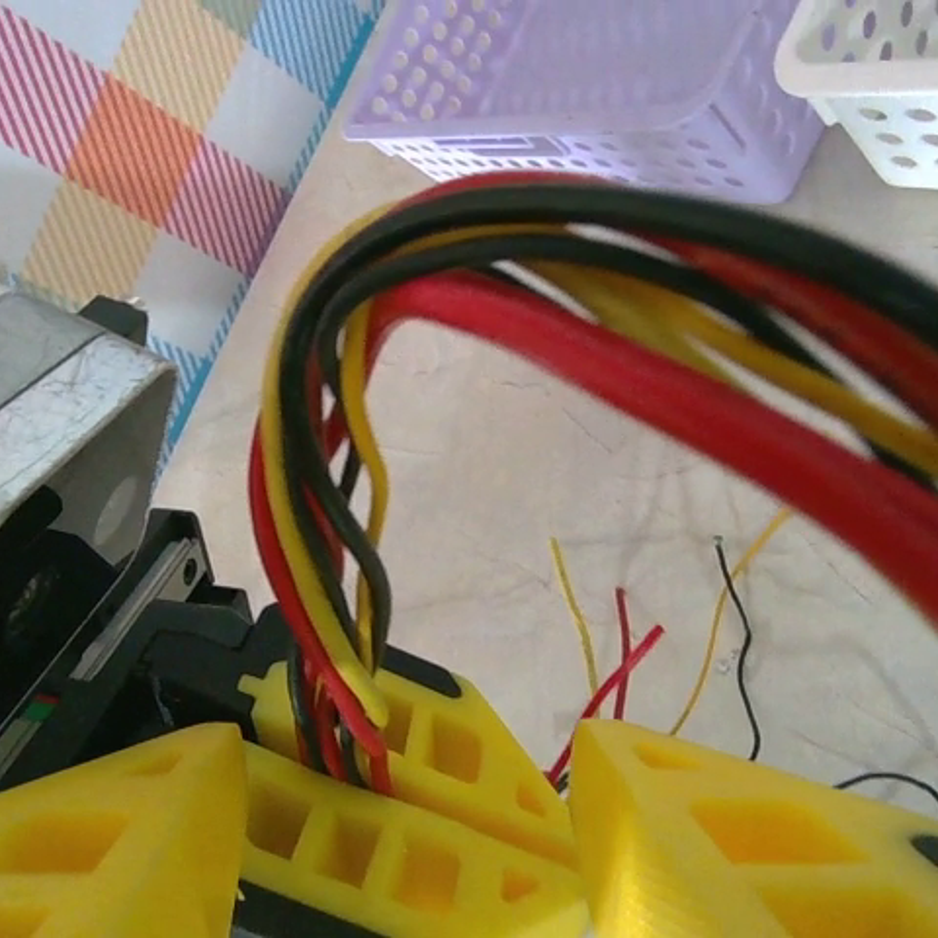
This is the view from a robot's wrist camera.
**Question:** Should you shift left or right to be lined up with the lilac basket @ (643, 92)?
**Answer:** right

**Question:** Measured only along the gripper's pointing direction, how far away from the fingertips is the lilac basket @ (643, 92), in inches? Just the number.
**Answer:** 15

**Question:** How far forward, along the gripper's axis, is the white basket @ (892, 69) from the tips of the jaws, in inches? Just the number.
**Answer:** 7

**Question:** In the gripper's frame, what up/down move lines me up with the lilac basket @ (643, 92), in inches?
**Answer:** up by 3

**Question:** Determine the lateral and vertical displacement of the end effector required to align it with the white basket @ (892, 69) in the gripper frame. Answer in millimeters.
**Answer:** right by 138; up by 80

